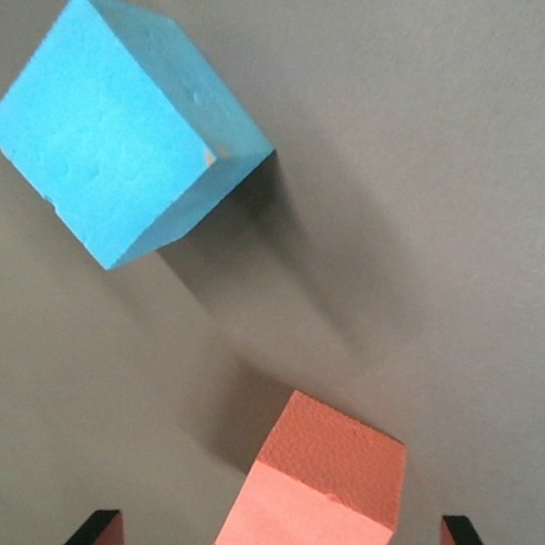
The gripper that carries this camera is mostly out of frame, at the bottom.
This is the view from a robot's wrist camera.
From the hand's current position, the light blue block is to the left.
The gripper's remaining advance to be level with the light blue block is 13 mm.
The up/down offset of the light blue block from the tool axis, in the tool frame, is 126 mm up.
